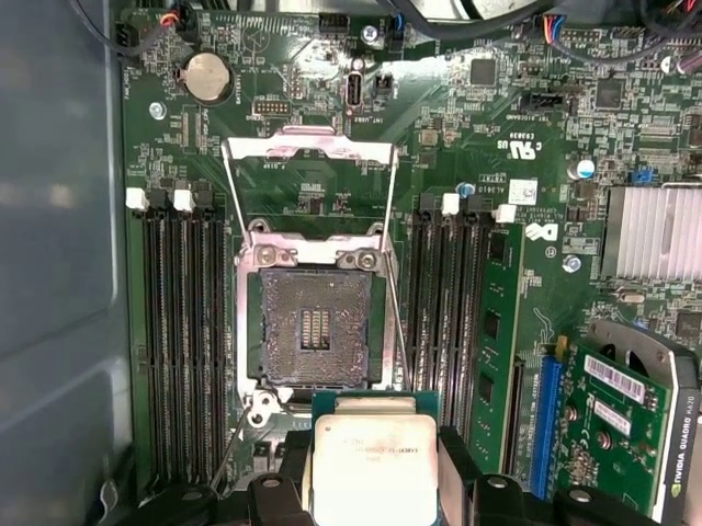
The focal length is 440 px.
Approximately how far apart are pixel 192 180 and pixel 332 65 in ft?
0.27

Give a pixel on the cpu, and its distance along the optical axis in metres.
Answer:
[374, 465], 0.145 metres

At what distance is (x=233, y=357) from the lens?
0.691 feet

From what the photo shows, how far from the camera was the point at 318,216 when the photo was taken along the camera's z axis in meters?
0.20

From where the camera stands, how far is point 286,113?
0.20 meters

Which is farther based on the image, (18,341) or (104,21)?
(104,21)

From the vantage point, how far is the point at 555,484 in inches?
7.91

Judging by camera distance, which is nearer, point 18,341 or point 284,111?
point 18,341

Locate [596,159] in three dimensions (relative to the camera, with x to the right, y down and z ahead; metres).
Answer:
(0.114, -0.050, 0.200)

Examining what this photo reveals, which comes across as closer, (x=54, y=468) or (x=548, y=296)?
(x=54, y=468)

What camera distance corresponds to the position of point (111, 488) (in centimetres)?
20.1

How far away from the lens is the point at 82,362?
178mm

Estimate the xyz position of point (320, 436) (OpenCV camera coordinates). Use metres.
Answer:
(-0.009, 0.057, 0.146)

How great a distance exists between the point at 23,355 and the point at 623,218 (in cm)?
24.2

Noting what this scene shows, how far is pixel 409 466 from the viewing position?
0.476 ft

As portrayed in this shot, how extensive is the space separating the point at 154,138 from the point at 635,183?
22.3 cm

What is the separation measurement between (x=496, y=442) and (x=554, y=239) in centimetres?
9.7

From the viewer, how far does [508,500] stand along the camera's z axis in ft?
0.32
